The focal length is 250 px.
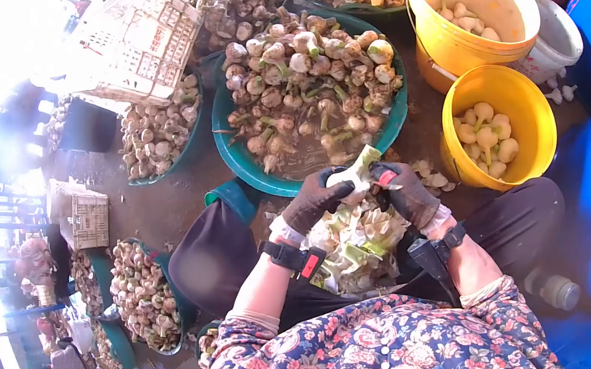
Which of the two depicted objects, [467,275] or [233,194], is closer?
[467,275]

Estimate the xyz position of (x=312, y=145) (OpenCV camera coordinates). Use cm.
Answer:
(4.4, -10.5, 66.0)

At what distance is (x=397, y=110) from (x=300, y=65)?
0.846 feet

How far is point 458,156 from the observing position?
0.40 meters

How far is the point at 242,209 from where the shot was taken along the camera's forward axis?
61.3 cm

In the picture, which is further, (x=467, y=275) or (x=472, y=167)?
(x=472, y=167)

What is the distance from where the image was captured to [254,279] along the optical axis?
14.27 inches

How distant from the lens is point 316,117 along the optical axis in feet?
2.18

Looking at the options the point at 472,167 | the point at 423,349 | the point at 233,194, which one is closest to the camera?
the point at 423,349

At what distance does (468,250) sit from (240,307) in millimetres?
353

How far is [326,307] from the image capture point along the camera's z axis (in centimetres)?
43.7

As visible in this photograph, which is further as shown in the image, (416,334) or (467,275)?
(467,275)

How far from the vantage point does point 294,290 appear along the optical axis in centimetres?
40.0

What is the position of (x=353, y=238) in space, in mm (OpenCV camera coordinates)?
(123, 116, 515)

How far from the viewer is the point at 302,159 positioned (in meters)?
0.70

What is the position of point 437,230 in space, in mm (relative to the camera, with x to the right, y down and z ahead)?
(210, 69, 323)

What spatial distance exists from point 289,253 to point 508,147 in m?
0.59

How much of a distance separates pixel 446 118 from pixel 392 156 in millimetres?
248

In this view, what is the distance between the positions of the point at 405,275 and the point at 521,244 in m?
0.37

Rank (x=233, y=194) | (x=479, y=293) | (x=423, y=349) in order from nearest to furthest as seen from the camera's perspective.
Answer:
1. (x=423, y=349)
2. (x=479, y=293)
3. (x=233, y=194)

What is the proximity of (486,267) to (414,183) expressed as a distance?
17.5 centimetres

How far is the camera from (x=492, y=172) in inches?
20.20

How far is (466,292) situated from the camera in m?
0.29
